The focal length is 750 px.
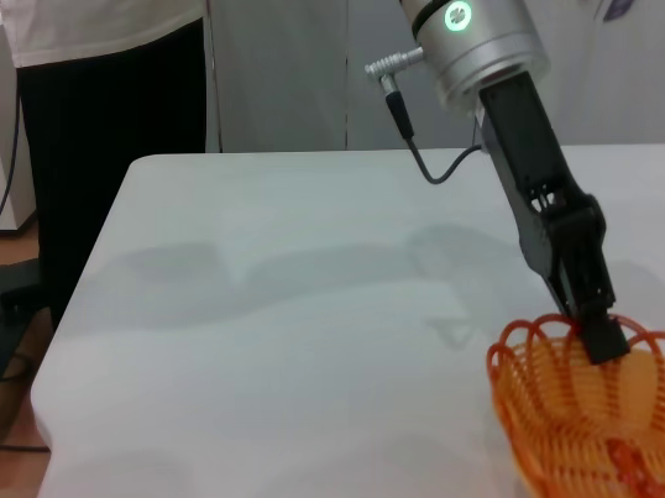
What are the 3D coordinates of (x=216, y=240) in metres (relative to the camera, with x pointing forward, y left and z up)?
(0.598, 0.093, 0.007)

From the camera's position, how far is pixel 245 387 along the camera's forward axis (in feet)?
1.42

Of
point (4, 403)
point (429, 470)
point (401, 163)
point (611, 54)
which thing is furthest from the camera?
point (4, 403)

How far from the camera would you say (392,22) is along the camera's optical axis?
182.6cm

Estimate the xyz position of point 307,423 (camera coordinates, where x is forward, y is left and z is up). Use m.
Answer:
(0.408, 0.014, -0.096)

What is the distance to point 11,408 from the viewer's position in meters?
1.44

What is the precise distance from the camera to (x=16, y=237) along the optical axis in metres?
2.03

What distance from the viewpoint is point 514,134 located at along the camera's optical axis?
0.40 m

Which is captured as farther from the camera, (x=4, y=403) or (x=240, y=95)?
(x=240, y=95)

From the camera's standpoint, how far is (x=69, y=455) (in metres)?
0.38

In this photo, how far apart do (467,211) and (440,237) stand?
0.06 meters

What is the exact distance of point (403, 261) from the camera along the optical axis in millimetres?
576

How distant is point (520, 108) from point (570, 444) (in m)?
0.17

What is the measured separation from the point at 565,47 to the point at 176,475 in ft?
3.81

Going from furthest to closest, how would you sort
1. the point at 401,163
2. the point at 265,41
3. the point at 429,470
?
the point at 265,41
the point at 401,163
the point at 429,470

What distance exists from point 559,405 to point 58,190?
0.96 metres

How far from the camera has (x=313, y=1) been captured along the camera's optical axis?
5.895 feet

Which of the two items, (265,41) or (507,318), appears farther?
(265,41)

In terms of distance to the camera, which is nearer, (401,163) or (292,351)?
(292,351)

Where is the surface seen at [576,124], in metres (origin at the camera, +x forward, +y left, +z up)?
(1.285, -0.412, 0.211)

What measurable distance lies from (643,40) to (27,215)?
160.2cm

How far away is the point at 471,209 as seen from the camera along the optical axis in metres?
0.66

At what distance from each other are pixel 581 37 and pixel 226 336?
1000 mm
